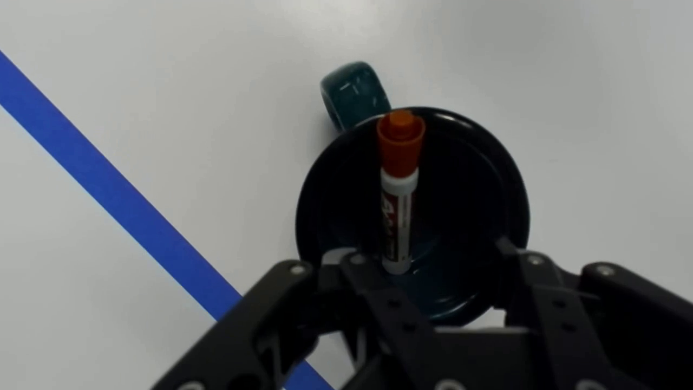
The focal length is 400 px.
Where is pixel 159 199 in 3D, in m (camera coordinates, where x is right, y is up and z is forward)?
(-0.121, -0.002, 0.255)

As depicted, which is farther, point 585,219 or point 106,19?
point 585,219

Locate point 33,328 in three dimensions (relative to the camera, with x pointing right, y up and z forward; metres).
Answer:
(-0.206, -0.086, 0.259)

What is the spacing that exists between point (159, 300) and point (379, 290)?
21.1 centimetres

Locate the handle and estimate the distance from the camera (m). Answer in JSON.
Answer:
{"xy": [354, 95], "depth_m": 0.182}

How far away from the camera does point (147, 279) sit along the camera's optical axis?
259mm

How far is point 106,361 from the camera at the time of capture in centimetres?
26.3

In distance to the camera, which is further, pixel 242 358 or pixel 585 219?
pixel 585 219

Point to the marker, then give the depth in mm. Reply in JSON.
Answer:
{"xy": [399, 192], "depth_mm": 177}

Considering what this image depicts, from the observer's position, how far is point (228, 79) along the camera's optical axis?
0.249 meters

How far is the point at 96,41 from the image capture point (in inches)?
9.59

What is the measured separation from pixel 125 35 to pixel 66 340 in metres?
0.200

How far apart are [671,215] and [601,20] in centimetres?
13.8

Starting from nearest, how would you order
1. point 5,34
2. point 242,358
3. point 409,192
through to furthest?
1. point 242,358
2. point 409,192
3. point 5,34

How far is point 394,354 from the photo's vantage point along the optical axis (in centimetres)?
7.8

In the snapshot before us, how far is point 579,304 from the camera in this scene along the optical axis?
97 mm

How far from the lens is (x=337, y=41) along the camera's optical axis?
249mm

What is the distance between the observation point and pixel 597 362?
75 millimetres

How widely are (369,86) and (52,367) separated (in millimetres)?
274
